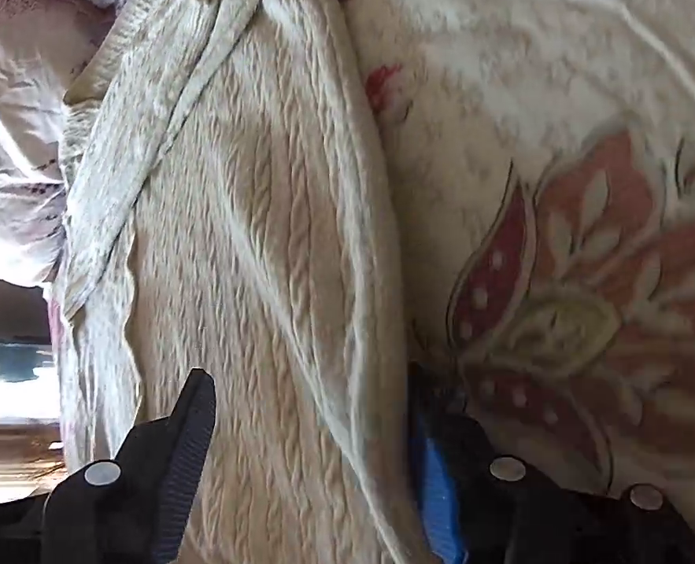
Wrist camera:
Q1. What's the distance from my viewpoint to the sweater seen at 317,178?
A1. 145mm.

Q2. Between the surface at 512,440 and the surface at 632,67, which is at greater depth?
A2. The surface at 512,440.

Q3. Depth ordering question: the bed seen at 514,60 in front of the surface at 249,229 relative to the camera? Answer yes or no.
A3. Yes.

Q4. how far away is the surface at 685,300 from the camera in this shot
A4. 71mm.

